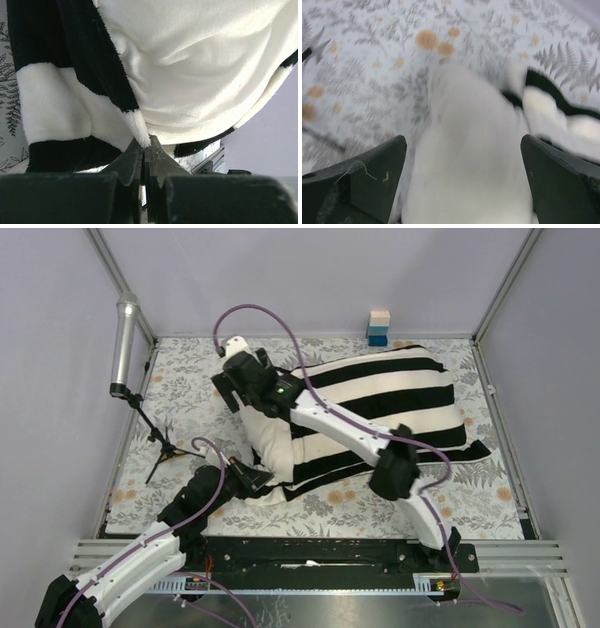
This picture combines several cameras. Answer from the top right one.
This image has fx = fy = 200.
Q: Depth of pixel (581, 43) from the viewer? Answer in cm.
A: about 41.0 cm
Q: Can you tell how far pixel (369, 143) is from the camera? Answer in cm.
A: about 34.7 cm
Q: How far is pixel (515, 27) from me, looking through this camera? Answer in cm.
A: about 40.4 cm
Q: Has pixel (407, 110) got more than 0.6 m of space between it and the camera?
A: no
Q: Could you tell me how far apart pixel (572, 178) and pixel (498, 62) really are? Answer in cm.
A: about 33.9 cm
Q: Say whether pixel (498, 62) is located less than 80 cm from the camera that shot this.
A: yes
